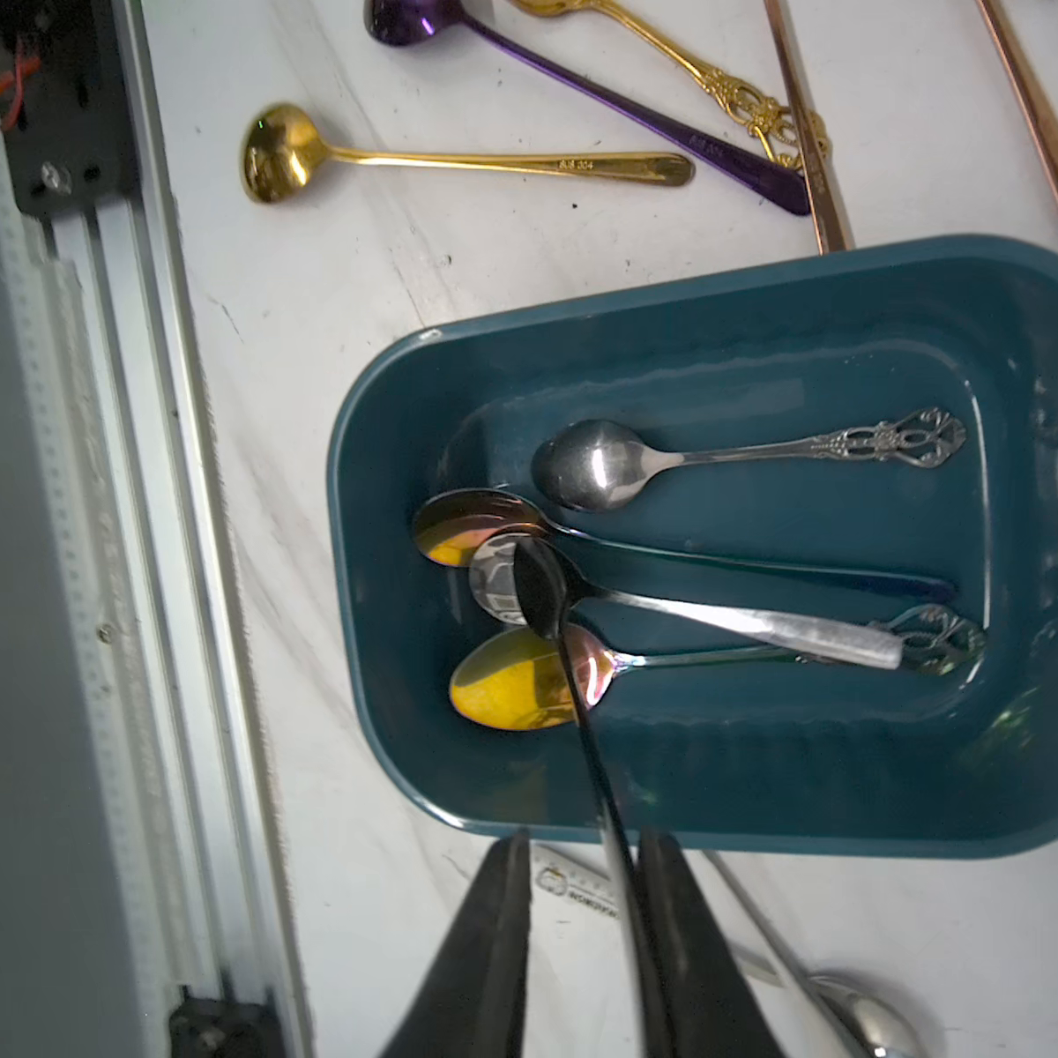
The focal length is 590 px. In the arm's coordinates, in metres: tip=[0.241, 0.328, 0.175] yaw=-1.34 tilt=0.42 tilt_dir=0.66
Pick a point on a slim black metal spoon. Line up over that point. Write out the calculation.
Slim black metal spoon: at (540, 590)
Where the gripper would land: (654, 626)
Gap right in the picture ≈ -0.046 m
Gap up in the picture ≈ 0.016 m
Picture right, in the arm's axes = (cos(yaw), sin(yaw)) = (cos(-1.34), sin(-1.34)) = (0.229, -0.973)
Picture up, in the arm's axes = (-sin(yaw), cos(yaw)) = (0.973, 0.229)
Move = gap right * picture right + gap up * picture up = -0.046 * (0.229, -0.973) + 0.016 * (0.973, 0.229) = (0.005, 0.048) m
New position = tip + move = (0.241, 0.328) + (0.005, 0.048) = (0.246, 0.376) m
Length of the move = sqrt(0.005^2 + 0.048^2) = 0.048 m
Lined up before moving (within 0.02 m)? 0.048 >= 0.02, so no
